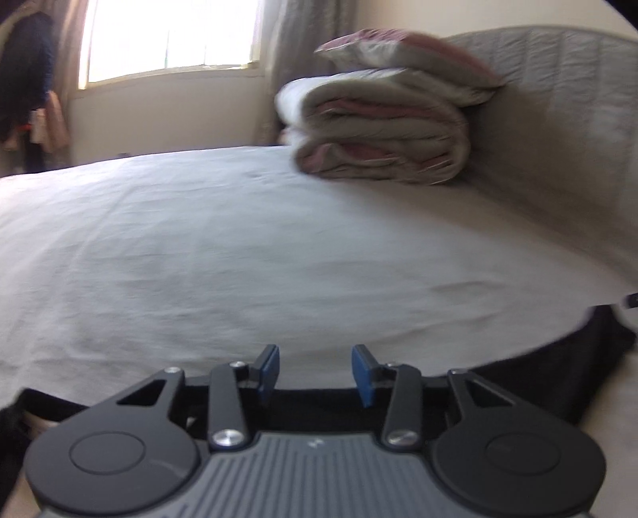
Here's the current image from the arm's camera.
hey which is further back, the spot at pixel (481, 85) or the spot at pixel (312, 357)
The spot at pixel (481, 85).
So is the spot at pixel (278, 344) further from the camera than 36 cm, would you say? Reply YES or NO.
NO.
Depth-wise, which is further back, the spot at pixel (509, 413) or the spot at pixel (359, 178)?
The spot at pixel (359, 178).
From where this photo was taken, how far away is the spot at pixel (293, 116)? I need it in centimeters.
67.4 cm.
